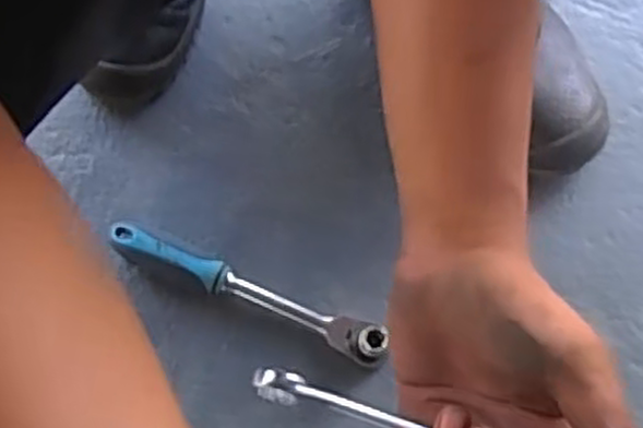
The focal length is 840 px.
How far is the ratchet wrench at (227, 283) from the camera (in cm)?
66.4
